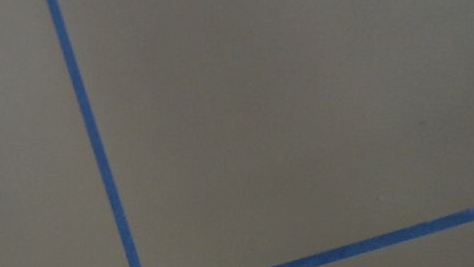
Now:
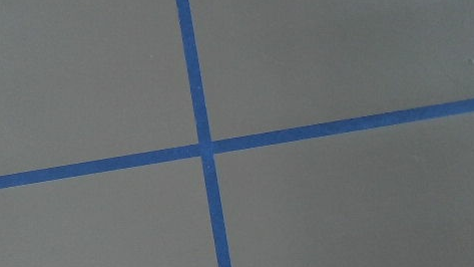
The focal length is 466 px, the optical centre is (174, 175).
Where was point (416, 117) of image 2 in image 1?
[337, 258]
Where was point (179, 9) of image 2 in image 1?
[107, 183]
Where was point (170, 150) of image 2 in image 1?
out of view
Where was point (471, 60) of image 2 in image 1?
[380, 197]
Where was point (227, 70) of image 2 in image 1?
[157, 233]
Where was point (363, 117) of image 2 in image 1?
[287, 263]
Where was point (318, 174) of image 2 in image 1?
out of view
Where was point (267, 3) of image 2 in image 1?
[184, 167]
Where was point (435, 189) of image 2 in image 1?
out of view
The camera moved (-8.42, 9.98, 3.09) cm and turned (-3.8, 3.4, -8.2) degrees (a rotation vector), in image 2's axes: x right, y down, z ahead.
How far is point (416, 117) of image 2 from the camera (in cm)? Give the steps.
Match in image 1: (337, 258)
Lens distortion: small
Without the rotation = (337, 258) rotated by (3.8, -3.4, 8.2) degrees = (294, 245)
Shift in y = 245 − 117 = 128 px
Pixels from centre = 245 − 175 = 70 px
Depth = (focal length × move down − pixels from centre × move ahead) ÷ shift = (466 × 9.98 − 70 × 3.09) ÷ 128 = (4650.68 − 216.3) ÷ 128 = 4434.38 ÷ 128 = 34.6 cm
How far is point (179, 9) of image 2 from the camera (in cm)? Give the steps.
Match in image 1: (107, 183)
Lens distortion: small
Without the rotation = (107, 183) rotated by (3.8, -3.4, 8.2) degrees = (80, 140)
Shift in y = 140 − 9 = 131 px
Pixels from centre = 140 − 175 = -35 px
Depth = (focal length × move down − pixels from centre × move ahead) ÷ shift = (466 × 9.98 − (-35) × 3.09) ÷ 131 = (4650.68 − (-108.15)) ÷ 131 = 4758.83 ÷ 131 = 36.3 cm
